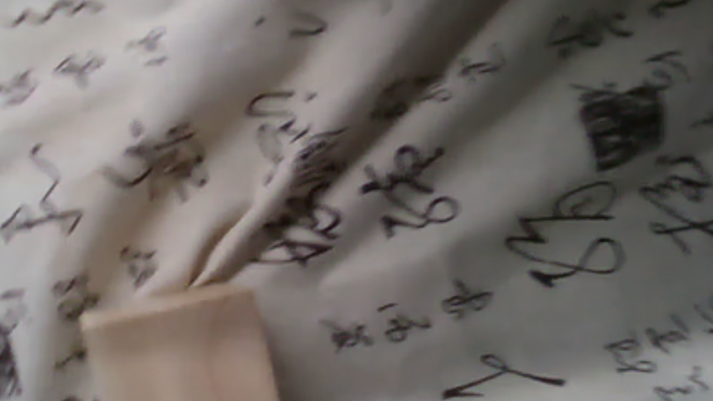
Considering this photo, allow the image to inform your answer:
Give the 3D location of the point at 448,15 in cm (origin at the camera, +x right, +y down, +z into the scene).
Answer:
(3.7, -7.5, 34.4)

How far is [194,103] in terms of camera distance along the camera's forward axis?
326mm

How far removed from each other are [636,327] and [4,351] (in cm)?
25.9

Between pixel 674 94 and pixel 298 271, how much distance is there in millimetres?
173

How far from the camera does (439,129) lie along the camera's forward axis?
1.122 feet

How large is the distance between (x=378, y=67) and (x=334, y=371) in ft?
0.412

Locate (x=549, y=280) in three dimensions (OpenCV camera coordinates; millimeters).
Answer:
(80, 34, 348)

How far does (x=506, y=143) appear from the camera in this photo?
0.346 meters

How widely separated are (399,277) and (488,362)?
0.051 meters

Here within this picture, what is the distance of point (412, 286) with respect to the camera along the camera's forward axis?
33.8 cm

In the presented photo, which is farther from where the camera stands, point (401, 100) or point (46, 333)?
point (401, 100)

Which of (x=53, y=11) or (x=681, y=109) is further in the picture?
(x=681, y=109)

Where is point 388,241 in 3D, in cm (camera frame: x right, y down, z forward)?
(1.3, 1.7, 33.8)

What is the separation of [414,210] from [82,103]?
5.57 inches

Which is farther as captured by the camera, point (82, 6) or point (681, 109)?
point (681, 109)

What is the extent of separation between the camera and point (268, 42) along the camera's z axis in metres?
0.332

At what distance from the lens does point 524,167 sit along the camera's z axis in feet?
1.138

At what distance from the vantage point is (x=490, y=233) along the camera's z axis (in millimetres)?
344

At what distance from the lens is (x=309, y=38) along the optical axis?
33.5 centimetres

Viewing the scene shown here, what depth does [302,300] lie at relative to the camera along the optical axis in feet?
1.085

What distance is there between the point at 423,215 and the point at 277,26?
0.098 metres
